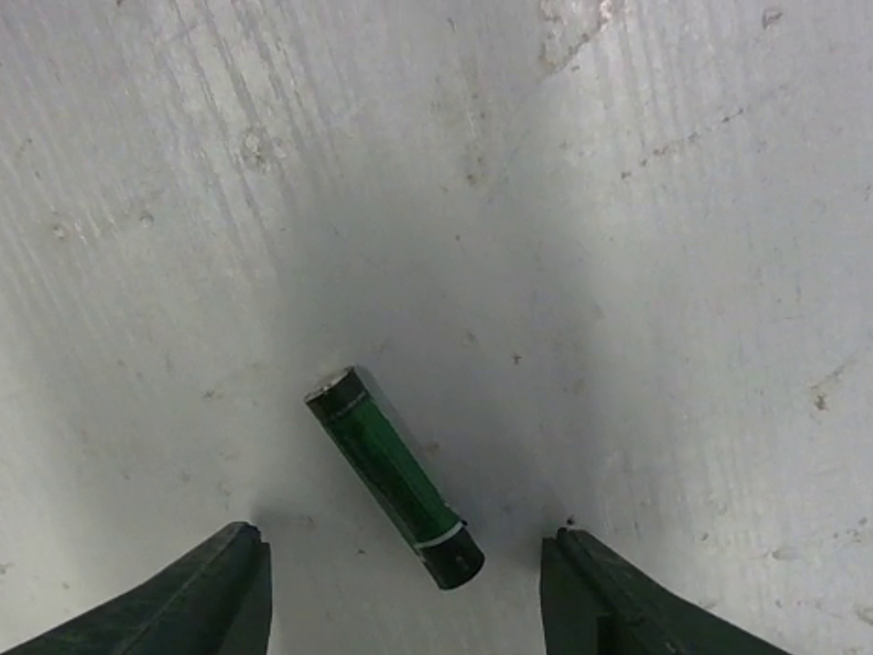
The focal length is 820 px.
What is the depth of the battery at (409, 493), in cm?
14.6
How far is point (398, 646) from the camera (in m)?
0.162
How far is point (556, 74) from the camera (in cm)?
12.0
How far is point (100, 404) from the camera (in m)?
0.146
